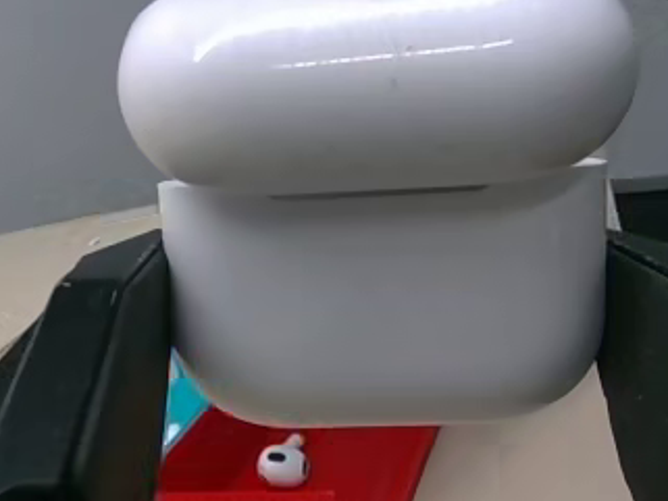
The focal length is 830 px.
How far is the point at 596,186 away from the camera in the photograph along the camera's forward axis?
86mm

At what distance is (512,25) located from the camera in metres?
0.073

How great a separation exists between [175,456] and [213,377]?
19.8 cm

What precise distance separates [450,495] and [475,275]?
0.653 feet

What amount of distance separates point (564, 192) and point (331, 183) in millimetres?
24

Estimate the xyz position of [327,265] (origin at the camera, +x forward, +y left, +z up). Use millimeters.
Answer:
(87, 1, -2)

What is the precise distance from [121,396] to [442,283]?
3.5cm

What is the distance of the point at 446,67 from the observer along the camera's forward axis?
73 mm

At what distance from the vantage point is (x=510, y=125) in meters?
0.074

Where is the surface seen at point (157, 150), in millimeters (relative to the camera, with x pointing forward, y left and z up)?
(78, 17, 10)

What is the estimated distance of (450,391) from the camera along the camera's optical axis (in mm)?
91

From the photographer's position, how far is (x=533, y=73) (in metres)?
0.073

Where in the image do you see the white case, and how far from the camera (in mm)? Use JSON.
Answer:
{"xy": [381, 213], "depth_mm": 85}

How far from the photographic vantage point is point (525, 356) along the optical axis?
3.48 inches

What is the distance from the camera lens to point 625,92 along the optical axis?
77mm
